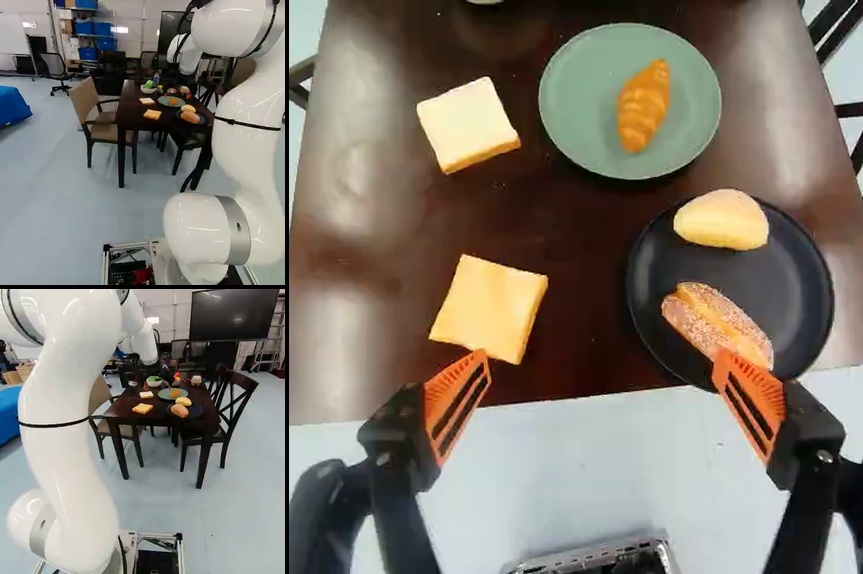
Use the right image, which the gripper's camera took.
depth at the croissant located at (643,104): 36.9 centimetres
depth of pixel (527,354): 35.5 centimetres
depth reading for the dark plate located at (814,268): 33.9 centimetres
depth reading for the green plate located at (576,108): 41.8 centimetres
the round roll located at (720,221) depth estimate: 31.3 centimetres
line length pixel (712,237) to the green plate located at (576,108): 26.9 centimetres
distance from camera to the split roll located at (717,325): 28.7 centimetres
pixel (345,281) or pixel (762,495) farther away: pixel (762,495)
